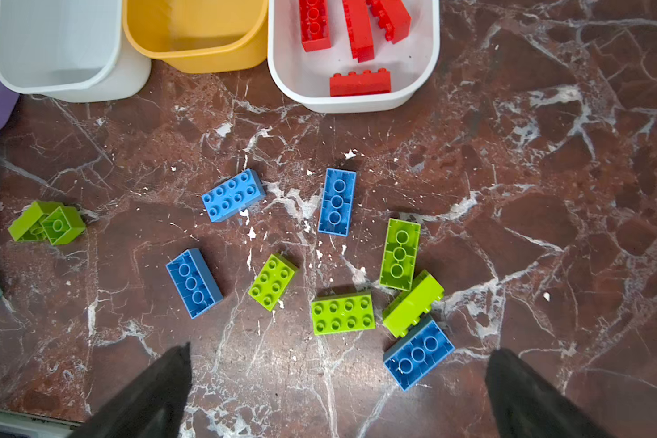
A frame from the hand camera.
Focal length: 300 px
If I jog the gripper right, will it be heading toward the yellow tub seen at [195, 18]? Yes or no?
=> No
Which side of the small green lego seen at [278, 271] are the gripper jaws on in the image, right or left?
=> Right
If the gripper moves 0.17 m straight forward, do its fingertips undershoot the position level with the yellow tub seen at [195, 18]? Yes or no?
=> Yes
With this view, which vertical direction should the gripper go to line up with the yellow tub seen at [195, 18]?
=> Up
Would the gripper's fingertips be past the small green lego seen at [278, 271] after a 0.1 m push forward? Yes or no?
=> No
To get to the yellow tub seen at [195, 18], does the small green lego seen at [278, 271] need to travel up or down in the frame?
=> Up
